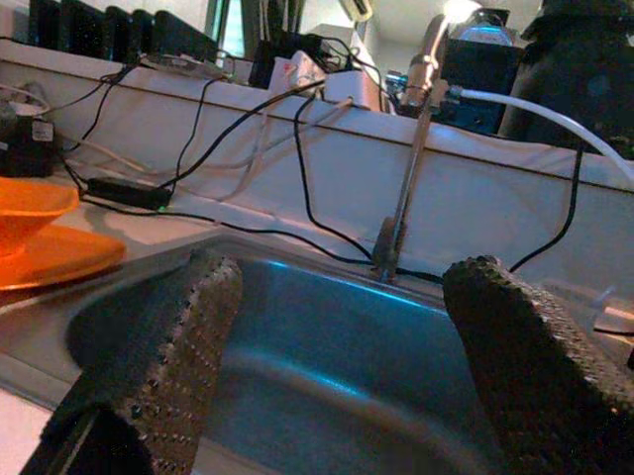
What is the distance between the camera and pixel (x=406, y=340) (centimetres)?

53.2 cm.

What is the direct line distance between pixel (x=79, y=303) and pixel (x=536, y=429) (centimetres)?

About 37.3 cm, straight-line.

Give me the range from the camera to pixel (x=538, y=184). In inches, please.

About 21.1 in.

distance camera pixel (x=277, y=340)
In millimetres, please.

Somewhere near 579 mm.

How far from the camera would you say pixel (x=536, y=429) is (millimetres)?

The depth is 66 mm.

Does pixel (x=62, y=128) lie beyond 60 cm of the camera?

Yes.

